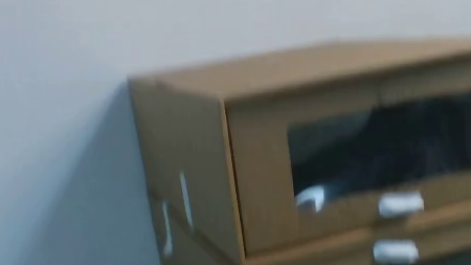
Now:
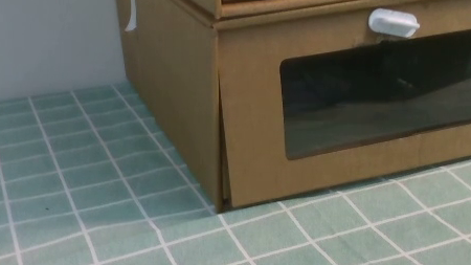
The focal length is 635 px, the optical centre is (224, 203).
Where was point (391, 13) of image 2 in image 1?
[392, 243]
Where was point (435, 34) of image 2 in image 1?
[434, 256]
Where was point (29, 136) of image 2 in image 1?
out of view
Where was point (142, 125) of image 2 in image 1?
out of view
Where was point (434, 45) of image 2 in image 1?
[435, 263]
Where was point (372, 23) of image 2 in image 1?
[376, 256]
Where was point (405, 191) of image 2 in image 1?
out of view
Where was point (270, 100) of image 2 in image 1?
out of view
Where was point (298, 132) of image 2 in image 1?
out of view
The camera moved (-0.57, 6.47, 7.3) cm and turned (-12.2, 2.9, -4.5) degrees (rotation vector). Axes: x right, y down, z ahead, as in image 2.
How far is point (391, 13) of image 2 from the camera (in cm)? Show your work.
In image 1: (392, 243)
Lens distortion: small
Corrected for the turn = (392, 243) rotated by (12.2, -2.9, 4.5) degrees = (361, 119)
Disparity in y = 119 − 13 = 106 px
Pixels from centre = 119 − 203 = -84 px
Depth = (focal length × move down − pixels from centre × move ahead) / disparity = (635 × 6.47 − (-84) × 7.3) / 106 = (4108.45 − (-613.2)) / 106 = 4721.65 / 106 = 44.5 cm
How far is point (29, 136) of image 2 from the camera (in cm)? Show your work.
In image 1: out of view, so can't triangulate
Depth ≈ 64.0 cm
